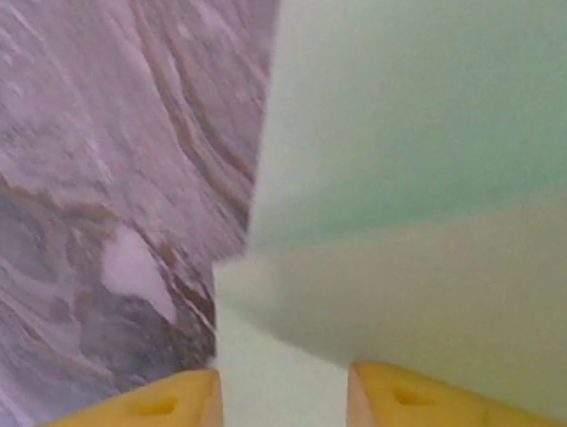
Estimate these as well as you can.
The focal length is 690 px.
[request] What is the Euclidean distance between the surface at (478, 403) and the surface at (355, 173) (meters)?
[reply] It comes to 0.037 meters.
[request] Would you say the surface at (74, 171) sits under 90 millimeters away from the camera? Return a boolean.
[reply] false
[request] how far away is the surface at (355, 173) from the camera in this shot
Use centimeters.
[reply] Depth: 10.2 centimeters.
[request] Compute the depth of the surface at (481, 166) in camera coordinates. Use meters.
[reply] I'd say 0.090 meters.
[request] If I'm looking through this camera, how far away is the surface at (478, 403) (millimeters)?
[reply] About 79 millimeters.
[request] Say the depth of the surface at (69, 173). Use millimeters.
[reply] Estimated at 146 millimeters.
